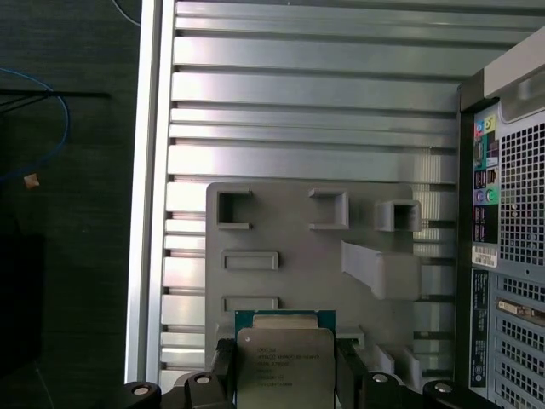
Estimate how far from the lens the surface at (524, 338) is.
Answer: 29.5cm
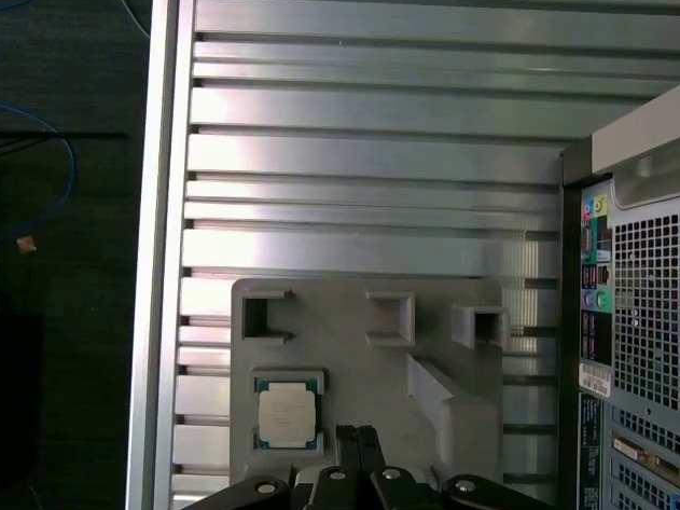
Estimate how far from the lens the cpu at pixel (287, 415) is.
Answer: 32.1cm
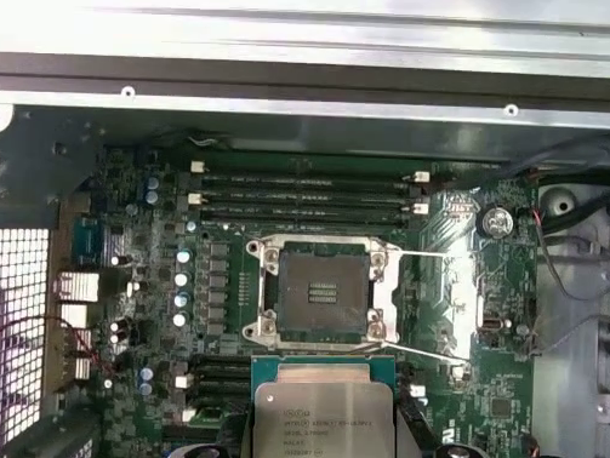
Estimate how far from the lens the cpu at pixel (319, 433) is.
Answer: 14.2cm
